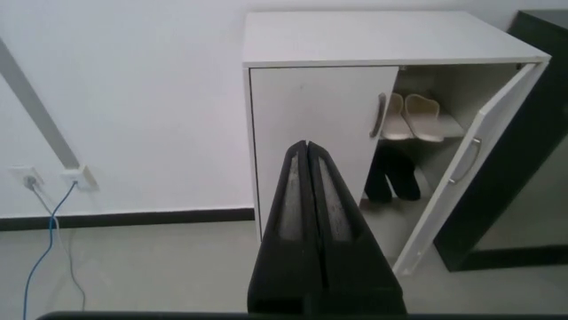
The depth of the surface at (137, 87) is 66.5 cm.
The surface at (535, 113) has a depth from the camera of 58.0 cm.
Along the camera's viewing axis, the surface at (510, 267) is 93.5 cm out.
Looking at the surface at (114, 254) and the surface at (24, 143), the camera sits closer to the surface at (24, 143).
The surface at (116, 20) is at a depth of 57.0 cm.
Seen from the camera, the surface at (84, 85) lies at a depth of 65.3 cm.
